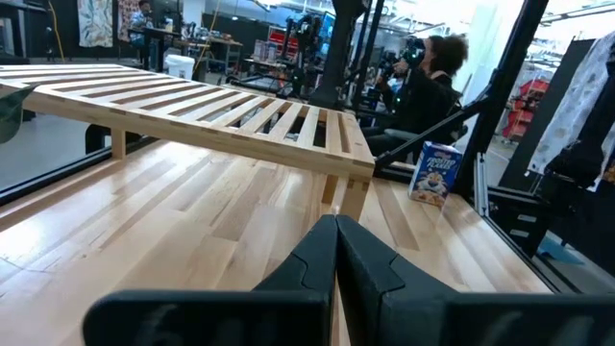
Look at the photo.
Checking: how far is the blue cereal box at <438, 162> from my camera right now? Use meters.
0.639 meters
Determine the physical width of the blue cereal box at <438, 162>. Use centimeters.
8.0 centimeters
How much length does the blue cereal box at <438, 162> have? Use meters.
0.128 meters
